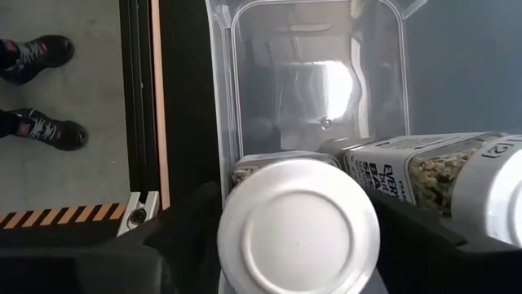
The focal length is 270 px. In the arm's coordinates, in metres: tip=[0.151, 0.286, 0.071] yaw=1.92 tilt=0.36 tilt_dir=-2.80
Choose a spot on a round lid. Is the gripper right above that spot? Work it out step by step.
Round lid: at (244, 203)
Going straight down, the gripper lands at: (286, 193)
Error right in the image ≈ -0.015 m
Error up in the image ≈ 0.003 m
Image right, in the arm's axes = (cos(yaw), sin(yaw)) = (cos(1.92), sin(1.92)) = (-0.342, 0.940)
Image up, in the arm's axes = (-sin(yaw), cos(yaw)) = (-0.940, -0.342)
Move = error right * image right + error up * image up = -0.015 * (-0.342, 0.940) + 0.003 * (-0.940, -0.342) = (0.002, -0.015) m
Target = tip + move = (0.151, 0.286) + (0.002, -0.015) = (0.153, 0.271) m
Length of the move = sqrt(0.002^2 + (-0.015)^2) = 0.015 m
Lined up (within 0.02 m)? 0.015 < 0.02, so yes
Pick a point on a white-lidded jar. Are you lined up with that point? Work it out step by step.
White-lidded jar: at (298, 233)
Going straight down, the gripper lands at: (286, 193)
Error right in the image ≈ 0.000 m
Error up in the image ≈ -0.004 m
Image right, in the arm's axes = (cos(yaw), sin(yaw)) = (cos(1.92), sin(1.92)) = (-0.342, 0.940)
Image up, in the arm's axes = (-sin(yaw), cos(yaw)) = (-0.940, -0.342)
Move = error right * image right + error up * image up = 0.000 * (-0.342, 0.940) + (-0.004) * (-0.940, -0.342) = (0.004, 0.001) m
Target = tip + move = (0.151, 0.286) + (0.004, 0.001) = (0.155, 0.287) m
Length of the move = sqrt(0.004^2 + 0.001^2) = 0.004 m
Lined up (within 0.02 m)? 0.004 < 0.02, so yes
